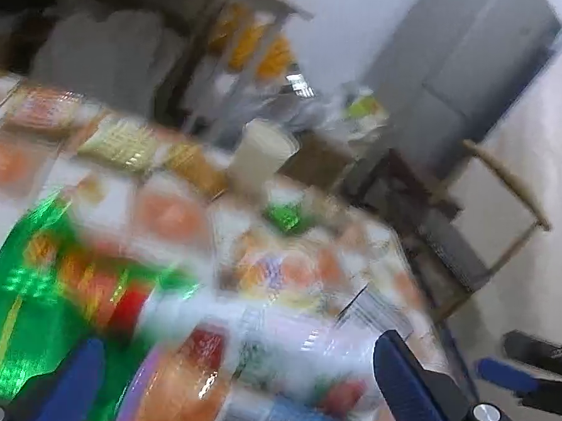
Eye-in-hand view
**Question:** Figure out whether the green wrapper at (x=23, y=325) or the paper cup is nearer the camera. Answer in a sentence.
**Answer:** Pretty sure it's the green wrapper.

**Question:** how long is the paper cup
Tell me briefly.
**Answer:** Somewhere around 10.3 centimeters.

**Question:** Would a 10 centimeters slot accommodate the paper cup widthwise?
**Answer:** Yes

